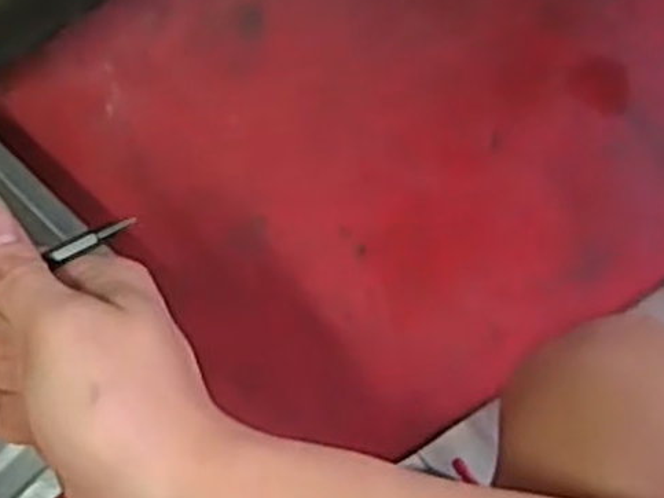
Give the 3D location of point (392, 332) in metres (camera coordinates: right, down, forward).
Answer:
(0.031, 0.042, 0.544)

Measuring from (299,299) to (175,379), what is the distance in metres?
0.228

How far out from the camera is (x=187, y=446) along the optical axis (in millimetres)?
313

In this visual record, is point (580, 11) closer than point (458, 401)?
No

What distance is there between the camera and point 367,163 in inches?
22.88

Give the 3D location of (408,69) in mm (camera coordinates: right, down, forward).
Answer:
(44, -102, 603)

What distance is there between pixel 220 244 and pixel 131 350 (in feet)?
0.777

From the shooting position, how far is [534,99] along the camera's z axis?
0.593 metres

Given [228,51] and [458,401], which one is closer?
[458,401]

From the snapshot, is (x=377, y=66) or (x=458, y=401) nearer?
(x=458, y=401)

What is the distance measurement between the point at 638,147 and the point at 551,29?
85 mm

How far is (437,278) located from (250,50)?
0.171 m

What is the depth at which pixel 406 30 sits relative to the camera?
0.611 meters

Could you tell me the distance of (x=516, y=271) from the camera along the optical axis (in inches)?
21.93

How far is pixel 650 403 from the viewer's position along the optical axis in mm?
387

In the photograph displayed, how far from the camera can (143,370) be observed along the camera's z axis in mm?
320

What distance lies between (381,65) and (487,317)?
15.9 cm

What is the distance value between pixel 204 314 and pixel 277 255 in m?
0.051

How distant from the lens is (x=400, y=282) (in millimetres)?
556

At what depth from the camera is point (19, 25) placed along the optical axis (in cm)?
52.7

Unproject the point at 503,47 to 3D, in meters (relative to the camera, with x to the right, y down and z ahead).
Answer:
(0.097, -0.115, 0.606)
